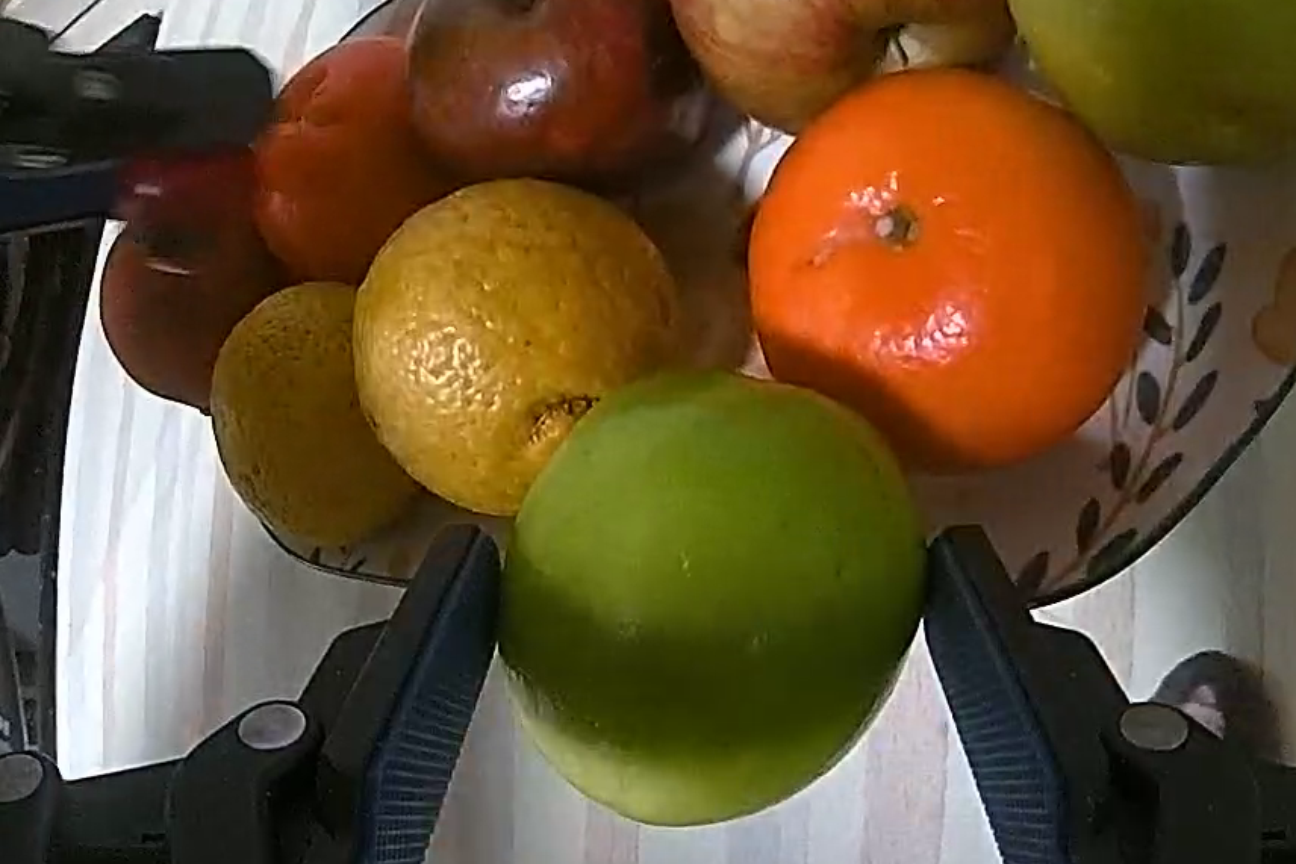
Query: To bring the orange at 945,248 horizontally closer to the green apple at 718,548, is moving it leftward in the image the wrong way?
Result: no
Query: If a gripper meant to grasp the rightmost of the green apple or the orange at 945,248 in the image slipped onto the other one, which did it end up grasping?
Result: the green apple
